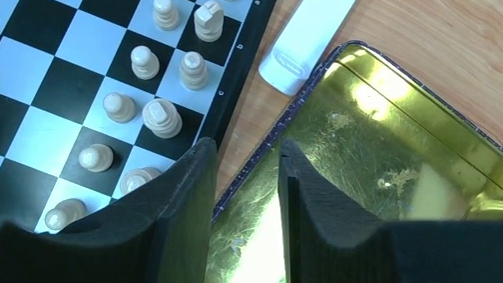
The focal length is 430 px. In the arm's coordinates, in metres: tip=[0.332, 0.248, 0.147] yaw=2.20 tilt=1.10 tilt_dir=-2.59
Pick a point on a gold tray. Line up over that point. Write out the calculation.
Gold tray: at (389, 142)
Where the gripper would land: (226, 169)
Offset right in the picture ≈ 0.108 m
Offset up in the picture ≈ 0.019 m
Picture right, in the arm's axes = (cos(yaw), sin(yaw)) = (cos(2.20), sin(2.20)) = (-0.589, 0.808)
Picture up, in the arm's axes = (-sin(yaw), cos(yaw)) = (-0.808, -0.589)
Move = offset right · picture right + offset up · picture up = 0.108 · (-0.589, 0.808) + 0.019 · (-0.808, -0.589) = (-0.079, 0.076) m
New position = tip + move = (0.332, 0.248) + (-0.079, 0.076) = (0.253, 0.324) m
Distance to move = √((-0.079)² + 0.076²) = 0.110 m
Lined up already (within 0.02 m)? 0.110 ≥ 0.02, so no
